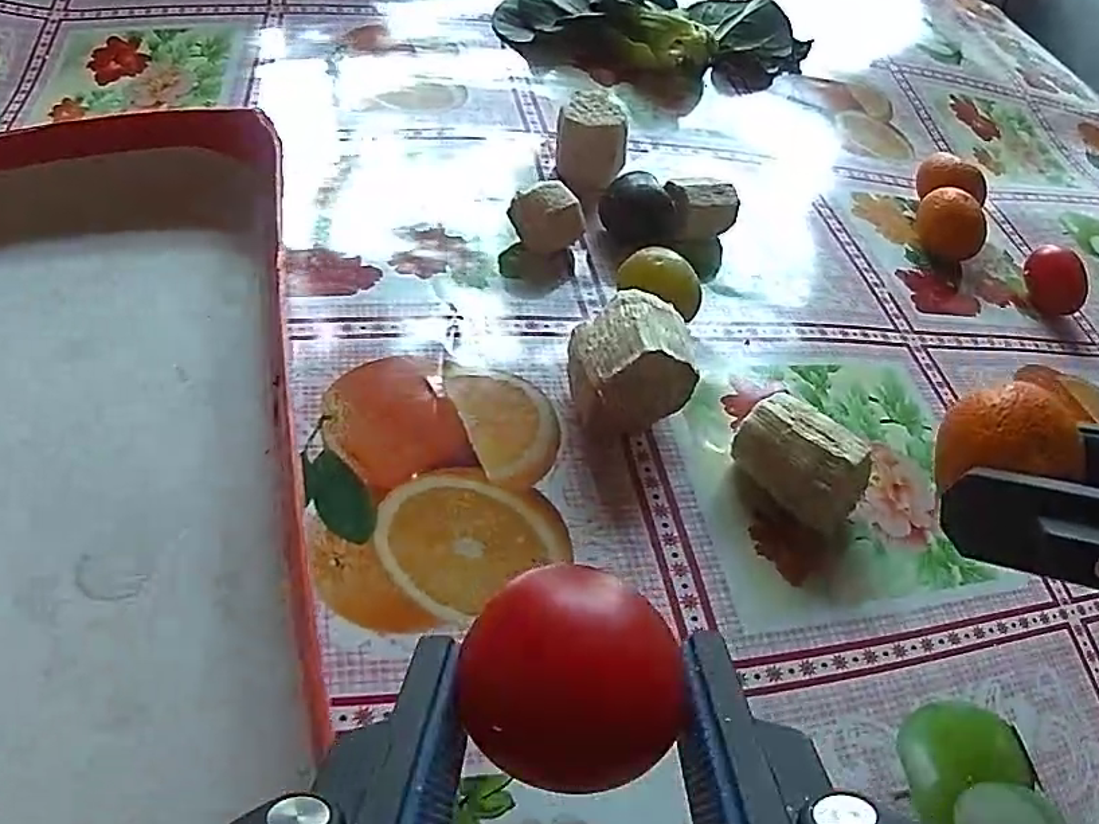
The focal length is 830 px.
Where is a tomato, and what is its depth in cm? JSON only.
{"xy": [573, 694], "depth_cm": 10.2}
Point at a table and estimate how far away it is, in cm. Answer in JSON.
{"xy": [879, 102], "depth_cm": 43.8}
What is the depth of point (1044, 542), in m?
0.133
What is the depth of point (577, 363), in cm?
22.3
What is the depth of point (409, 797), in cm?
8.4
